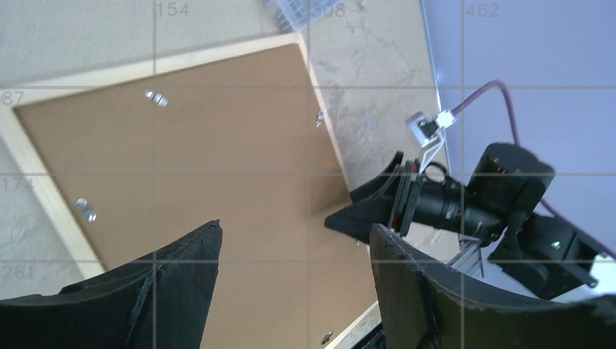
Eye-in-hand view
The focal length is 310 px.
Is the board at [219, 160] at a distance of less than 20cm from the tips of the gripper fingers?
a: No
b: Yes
a
